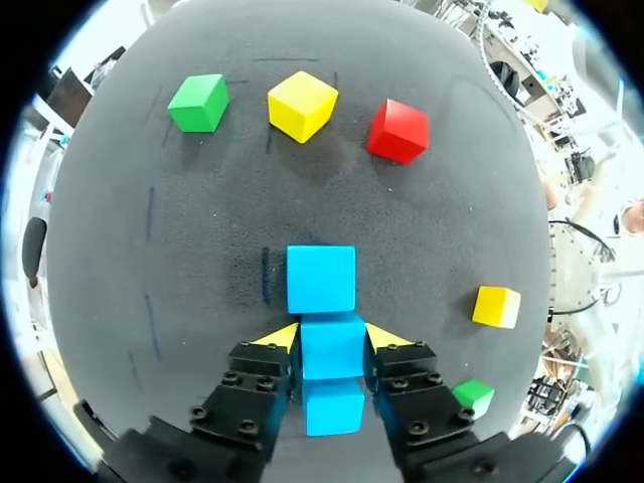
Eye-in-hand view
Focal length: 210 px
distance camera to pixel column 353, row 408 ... 88 millimeters
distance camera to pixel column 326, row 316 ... 106 millimeters
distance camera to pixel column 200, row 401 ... 96 millimeters
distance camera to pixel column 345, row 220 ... 127 millimeters
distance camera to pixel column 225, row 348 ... 105 millimeters
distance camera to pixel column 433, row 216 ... 140 millimeters
